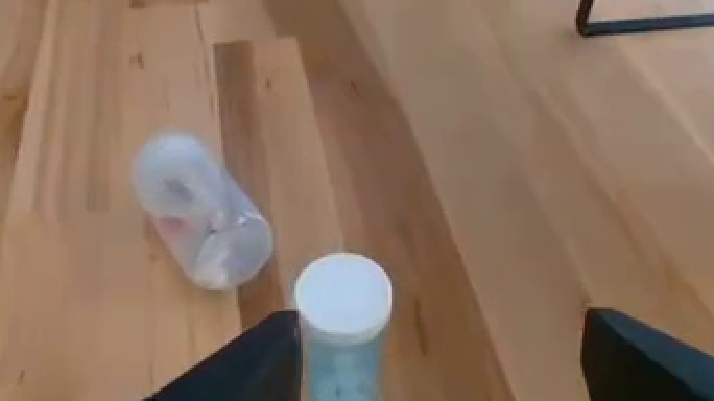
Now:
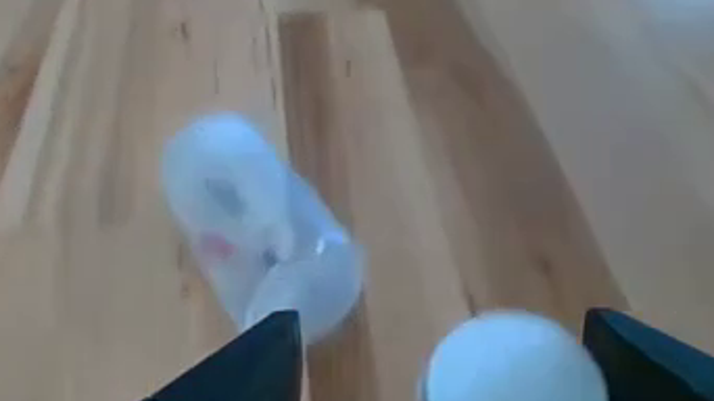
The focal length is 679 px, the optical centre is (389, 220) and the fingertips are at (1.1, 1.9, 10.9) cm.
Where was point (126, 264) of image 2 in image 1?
[110, 240]
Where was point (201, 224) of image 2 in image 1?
[162, 211]
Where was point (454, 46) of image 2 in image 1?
[350, 65]
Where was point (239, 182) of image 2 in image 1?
[188, 179]
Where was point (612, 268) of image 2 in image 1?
[453, 234]
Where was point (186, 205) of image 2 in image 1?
[151, 198]
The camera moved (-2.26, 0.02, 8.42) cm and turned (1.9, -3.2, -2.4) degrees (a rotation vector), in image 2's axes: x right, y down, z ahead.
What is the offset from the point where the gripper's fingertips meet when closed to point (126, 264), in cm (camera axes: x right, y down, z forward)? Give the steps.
Same point in image 1: (110, 240)
Lens distortion: small
Without the rotation = (110, 240) rotated by (-1.9, 3.2, 2.4) degrees = (152, 251)
Parallax in x = 152 - 126 = 26 px
Pixels from centre = 152 - 389 = -237 px
Depth = (focal length * move right - pixels from centre * move ahead) / parallax = (679 * (-2.26) - (-237) * 8.42) / 26 = (-1534.54 - (-1995.54)) / 26 = 461 / 26 = 17.7 cm
Right of the camera = (x - centre x) * depth / focal length = (126 - 389) * 17.7 / 679 = -6.9 cm
Down from the camera = (y - centre y) * depth / focal length = (264 - 220) * 17.7 / 679 = 1.1 cm
From the fingertips = (right, down, depth) - fingertips = (-6.9, 1.1, 17.7) - (1.1, 1.9, 10.9) = (-8.0, -0.8, 6.8) cm
Would the fingertips close on that exact spot? no
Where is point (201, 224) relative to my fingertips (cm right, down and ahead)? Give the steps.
Same point in image 1: (162, 211)
Lens distortion: small
Without the rotation = (162, 211) rotated by (-1.9, 3.2, 2.4) degrees = (204, 225)
Parallax in x = 204 - 201 = 3 px, too small to triangulate
Estimated depth: about 18.0 cm
Right of the camera = (x - centre x) * depth / focal length = (201 - 389) * 18.0 / 679 = -5.0 cm
Down from the camera = (y - centre y) * depth / focal length = (224 - 220) * 18.0 / 679 = 0.1 cm
From the fingertips = (right, down, depth) - fingertips = (-5.0, 0.1, 18.0) - (1.1, 1.9, 10.9) = (-6.1, -1.8, 7.1) cm
Would the fingertips close on that exact spot? no
